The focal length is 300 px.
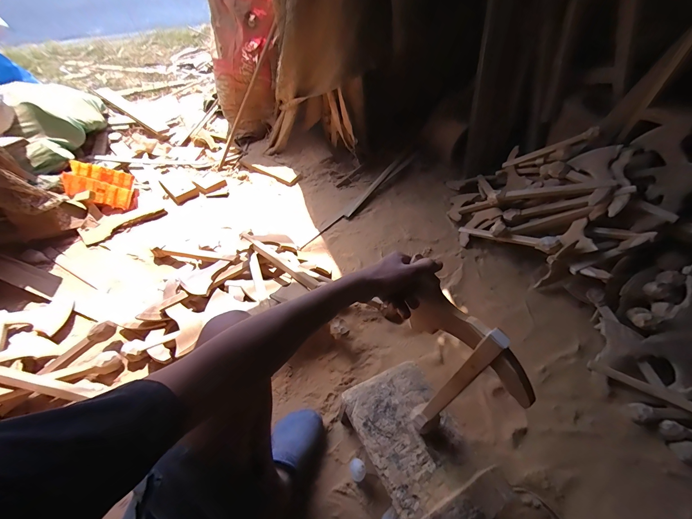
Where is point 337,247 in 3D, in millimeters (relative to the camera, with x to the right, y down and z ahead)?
(-33, -50, 1200)

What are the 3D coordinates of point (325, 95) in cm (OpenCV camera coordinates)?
(-9.5, -75.9, 137.1)

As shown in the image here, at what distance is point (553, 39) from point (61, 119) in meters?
2.03

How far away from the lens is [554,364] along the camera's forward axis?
948 millimetres

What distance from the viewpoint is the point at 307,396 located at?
82.8 cm

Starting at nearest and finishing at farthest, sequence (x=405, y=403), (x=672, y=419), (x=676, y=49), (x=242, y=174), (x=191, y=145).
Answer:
(x=405, y=403) < (x=672, y=419) < (x=676, y=49) < (x=242, y=174) < (x=191, y=145)

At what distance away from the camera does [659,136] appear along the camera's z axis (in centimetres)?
93.4

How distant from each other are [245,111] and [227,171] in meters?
0.31

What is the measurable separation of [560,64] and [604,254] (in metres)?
0.81

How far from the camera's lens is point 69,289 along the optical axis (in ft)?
3.21

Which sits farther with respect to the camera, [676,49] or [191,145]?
[191,145]

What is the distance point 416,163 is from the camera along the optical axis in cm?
154.6

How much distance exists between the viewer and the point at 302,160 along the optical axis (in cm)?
150.5

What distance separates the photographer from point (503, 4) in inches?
42.04

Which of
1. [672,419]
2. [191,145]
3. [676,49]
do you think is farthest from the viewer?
[191,145]

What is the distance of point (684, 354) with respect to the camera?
822 millimetres

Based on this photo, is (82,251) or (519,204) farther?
(519,204)

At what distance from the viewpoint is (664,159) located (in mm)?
921

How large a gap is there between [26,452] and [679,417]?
1315 mm

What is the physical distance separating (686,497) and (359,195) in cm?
136.5

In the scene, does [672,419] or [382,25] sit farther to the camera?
[382,25]

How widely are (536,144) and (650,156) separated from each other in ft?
1.55

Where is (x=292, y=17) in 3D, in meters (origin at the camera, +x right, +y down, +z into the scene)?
(-0.202, -0.911, 1.119)
